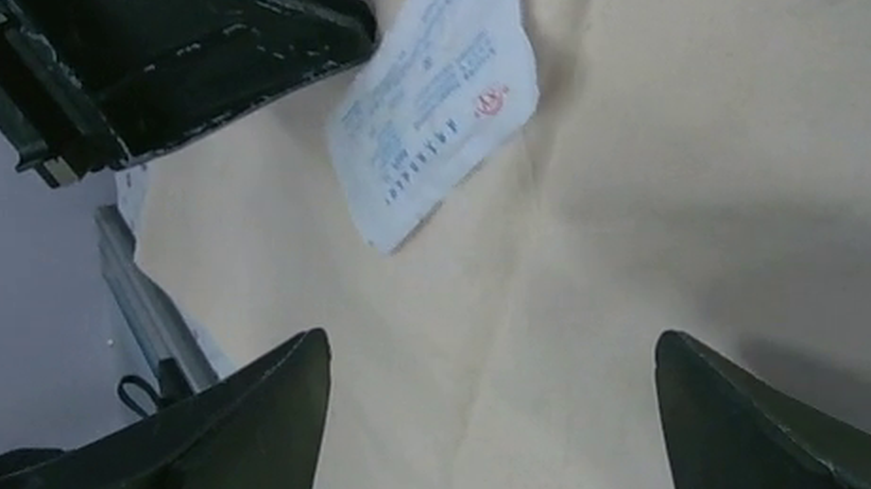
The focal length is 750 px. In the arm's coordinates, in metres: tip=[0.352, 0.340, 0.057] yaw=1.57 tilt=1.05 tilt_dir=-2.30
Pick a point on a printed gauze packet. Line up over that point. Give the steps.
Printed gauze packet: at (448, 87)
Spot straight below the gripper: (625, 311)
Offset right in the picture: about -0.068 m
Offset up in the picture: about 0.049 m
Picture right, in the arm's axes = (cos(yaw), sin(yaw)) = (cos(1.57), sin(1.57)) = (0.001, 1.000)
Picture up, in the arm's axes = (-sin(yaw), cos(yaw)) = (-1.000, 0.001)
Move = offset right * picture right + offset up * picture up = -0.068 * (0.001, 1.000) + 0.049 * (-1.000, 0.001) = (-0.049, -0.068) m
Target = tip + move = (0.352, 0.340) + (-0.049, -0.068) = (0.303, 0.272) m
Length of the move = sqrt((-0.049)^2 + (-0.068)^2) = 0.084 m
Lined up to begin with (within 0.02 m)? 0.084 >= 0.02, so no
